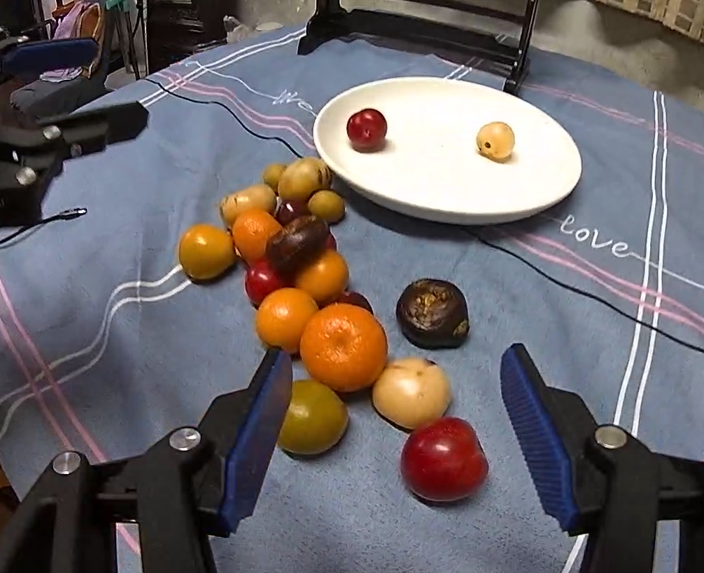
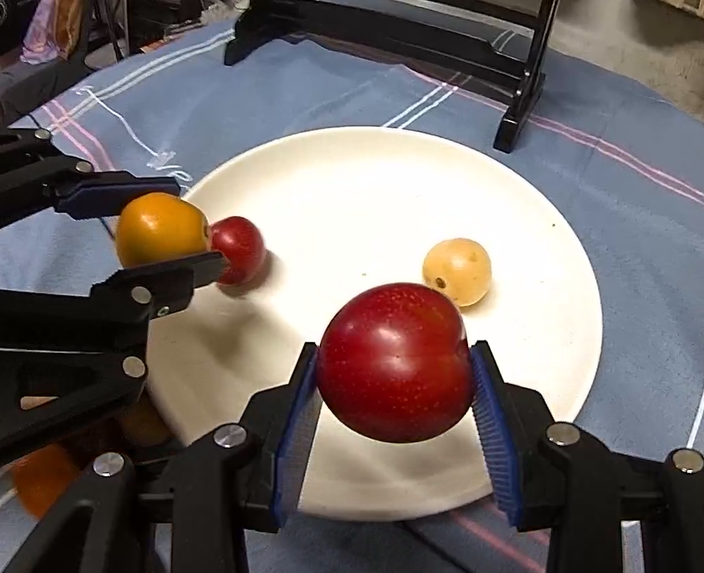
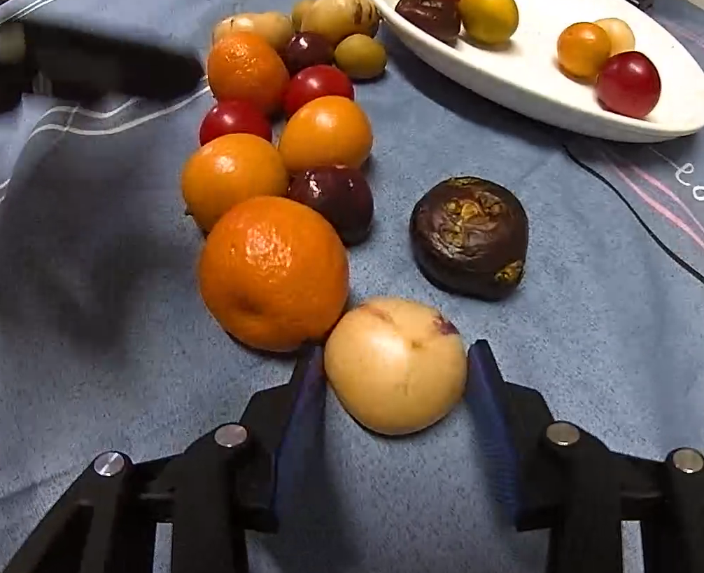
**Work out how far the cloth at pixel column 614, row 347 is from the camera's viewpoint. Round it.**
Approximately 14 centimetres.

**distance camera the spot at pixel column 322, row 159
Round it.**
Approximately 16 centimetres.

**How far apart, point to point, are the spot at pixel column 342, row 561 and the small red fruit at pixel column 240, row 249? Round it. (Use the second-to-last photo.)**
Approximately 16 centimetres.

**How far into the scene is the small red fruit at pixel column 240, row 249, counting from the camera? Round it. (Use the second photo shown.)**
Approximately 23 centimetres.

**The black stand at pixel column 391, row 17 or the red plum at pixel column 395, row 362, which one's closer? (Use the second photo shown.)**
The red plum.

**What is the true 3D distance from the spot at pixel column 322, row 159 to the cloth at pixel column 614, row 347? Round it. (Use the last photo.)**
Approximately 13 centimetres.

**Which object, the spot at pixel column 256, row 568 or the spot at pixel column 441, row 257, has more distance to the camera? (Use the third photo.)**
The spot at pixel column 441, row 257.

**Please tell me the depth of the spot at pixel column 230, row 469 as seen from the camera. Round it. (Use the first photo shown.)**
Approximately 7 centimetres.

